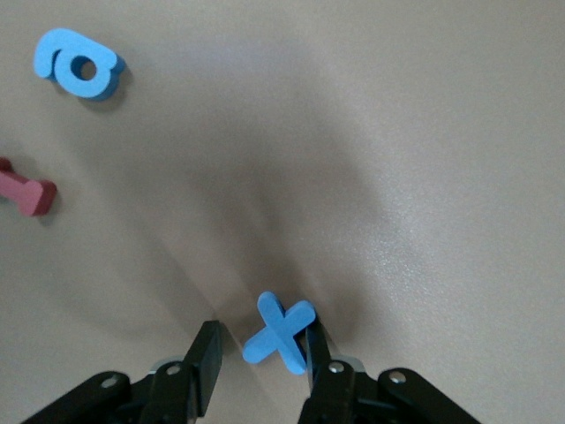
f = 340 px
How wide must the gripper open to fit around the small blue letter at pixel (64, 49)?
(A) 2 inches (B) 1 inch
B
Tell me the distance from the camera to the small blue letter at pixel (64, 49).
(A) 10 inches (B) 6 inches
B
